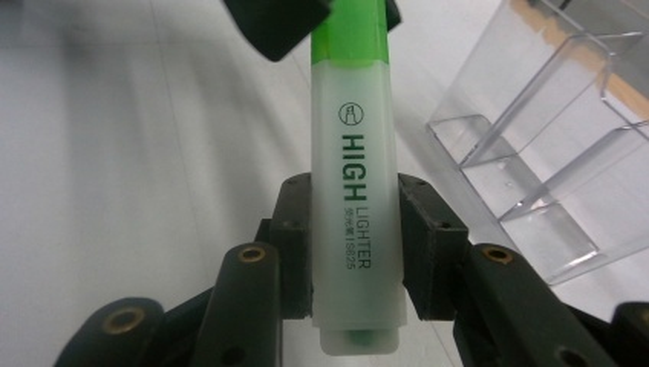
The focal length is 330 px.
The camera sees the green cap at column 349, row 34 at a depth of 8.8 centimeters.
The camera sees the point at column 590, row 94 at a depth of 14.3 centimeters.
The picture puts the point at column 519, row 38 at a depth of 16.9 centimeters.
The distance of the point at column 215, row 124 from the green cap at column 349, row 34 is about 13.5 centimeters.
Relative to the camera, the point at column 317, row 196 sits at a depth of 7.9 centimeters.
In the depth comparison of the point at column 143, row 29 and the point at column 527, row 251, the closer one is the point at column 527, row 251.
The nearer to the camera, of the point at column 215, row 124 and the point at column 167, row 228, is the point at column 167, row 228.
